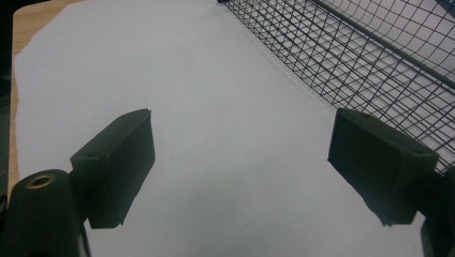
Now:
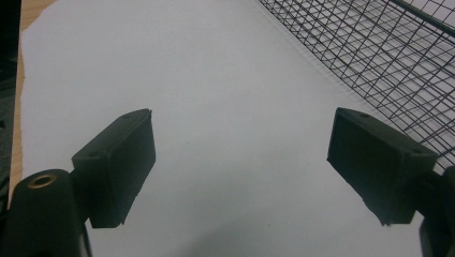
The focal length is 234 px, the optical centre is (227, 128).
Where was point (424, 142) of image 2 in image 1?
hidden
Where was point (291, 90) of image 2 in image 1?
[273, 108]
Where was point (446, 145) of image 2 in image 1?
hidden
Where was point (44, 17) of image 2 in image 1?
[37, 43]
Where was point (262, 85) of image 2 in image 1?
[246, 103]
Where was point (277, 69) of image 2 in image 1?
[260, 87]
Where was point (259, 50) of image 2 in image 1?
[243, 70]
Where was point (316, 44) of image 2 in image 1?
[296, 62]
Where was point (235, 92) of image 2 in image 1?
[221, 112]
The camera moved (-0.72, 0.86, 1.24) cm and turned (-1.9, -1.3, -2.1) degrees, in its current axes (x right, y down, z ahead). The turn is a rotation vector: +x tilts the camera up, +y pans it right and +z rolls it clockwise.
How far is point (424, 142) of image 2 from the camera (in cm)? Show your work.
Match in image 1: hidden, so can't triangulate
Depth ~ 17.7 cm
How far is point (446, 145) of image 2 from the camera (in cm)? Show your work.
Match in image 1: hidden, so can't triangulate
Depth ~ 17.6 cm
